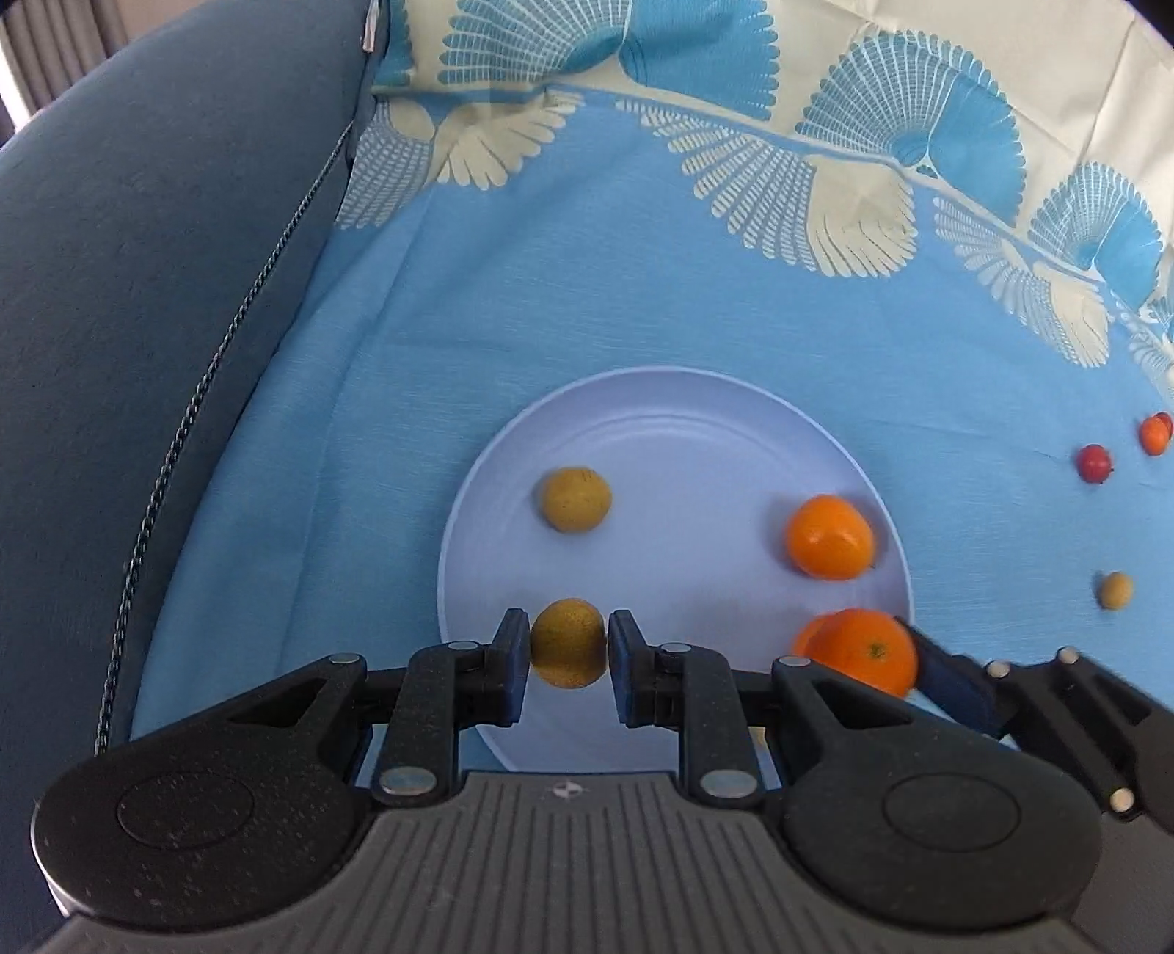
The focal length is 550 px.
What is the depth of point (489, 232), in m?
0.275
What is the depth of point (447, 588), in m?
0.182
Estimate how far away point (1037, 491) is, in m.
0.255
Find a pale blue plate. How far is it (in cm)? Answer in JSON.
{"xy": [660, 388], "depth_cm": 23.1}
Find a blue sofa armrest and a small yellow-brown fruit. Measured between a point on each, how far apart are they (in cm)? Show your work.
Blue sofa armrest: at (147, 293), depth ≈ 15.2 cm
Small yellow-brown fruit: at (569, 643), depth ≈ 14.0 cm
Gap across the image ≈ 20.0 cm
Depth gap = 15.2 - 14.0 = 1.2 cm
Straight-line distance = √(gap across the image² + depth gap²) = √(20.0² + 1.2²) = 20.0 cm
